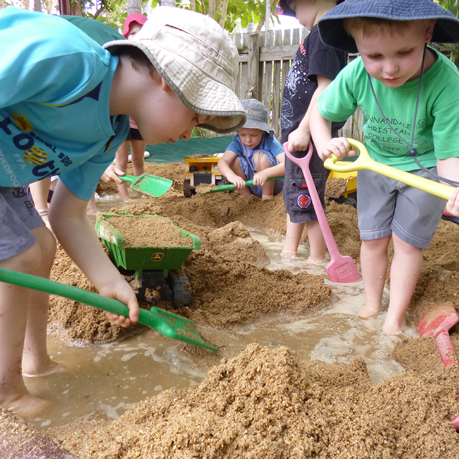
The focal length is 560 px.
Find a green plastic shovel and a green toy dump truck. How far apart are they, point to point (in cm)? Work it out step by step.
Green plastic shovel: pixel (233, 187), depth ≈ 232.0 cm
Green toy dump truck: pixel (150, 260), depth ≈ 135.7 cm
Difference across the image ≈ 28.1 cm
Depth difference = 232.0 − 135.7 = 96.3 cm
Distance = √(difference across the image² + depth difference²) = √(28.1² + 96.3²) = 100.3 cm
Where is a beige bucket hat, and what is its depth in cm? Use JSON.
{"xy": [193, 64], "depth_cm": 98.0}
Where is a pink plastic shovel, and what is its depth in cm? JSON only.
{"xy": [337, 261], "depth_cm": 167.1}
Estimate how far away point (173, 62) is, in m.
0.959
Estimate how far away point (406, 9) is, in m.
1.113
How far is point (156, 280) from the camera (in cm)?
137.8
